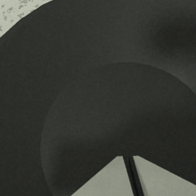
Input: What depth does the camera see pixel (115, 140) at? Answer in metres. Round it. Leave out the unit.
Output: 0.14
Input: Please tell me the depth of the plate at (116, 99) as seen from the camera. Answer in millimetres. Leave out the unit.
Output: 148
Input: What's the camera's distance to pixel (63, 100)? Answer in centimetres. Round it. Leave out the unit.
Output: 15
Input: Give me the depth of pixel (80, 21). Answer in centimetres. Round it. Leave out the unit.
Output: 15
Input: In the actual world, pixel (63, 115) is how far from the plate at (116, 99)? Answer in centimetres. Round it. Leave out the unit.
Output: 3
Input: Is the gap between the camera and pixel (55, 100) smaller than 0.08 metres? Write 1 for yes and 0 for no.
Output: 0
